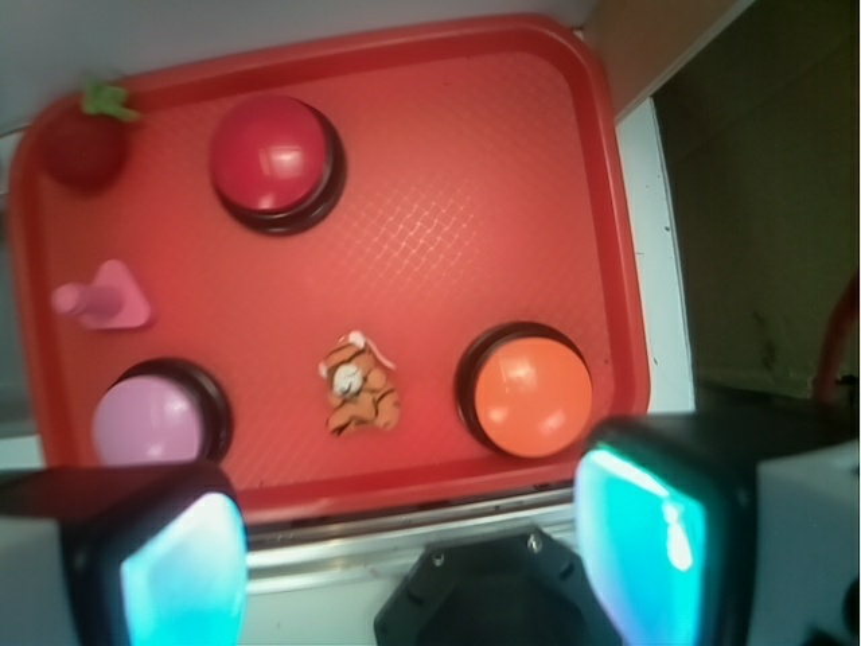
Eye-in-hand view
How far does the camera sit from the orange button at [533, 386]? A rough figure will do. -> ~10 inches.
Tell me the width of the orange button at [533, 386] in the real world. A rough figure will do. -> ~3 inches.
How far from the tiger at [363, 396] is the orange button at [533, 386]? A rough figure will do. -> ~4 inches.
